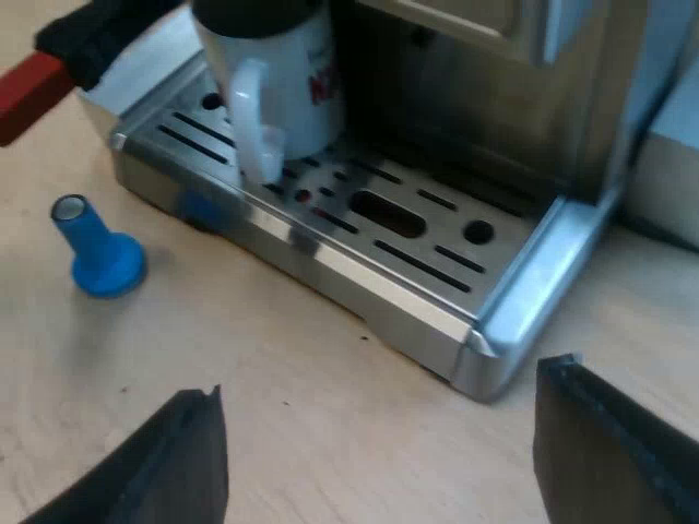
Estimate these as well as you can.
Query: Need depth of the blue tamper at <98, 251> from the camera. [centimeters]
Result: 44.2 centimeters.
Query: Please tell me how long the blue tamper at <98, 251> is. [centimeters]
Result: Roughly 7.2 centimeters at its longest.
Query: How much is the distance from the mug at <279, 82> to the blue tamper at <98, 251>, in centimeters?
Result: About 16.6 centimeters apart.
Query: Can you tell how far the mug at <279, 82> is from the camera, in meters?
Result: About 0.392 meters from the camera.
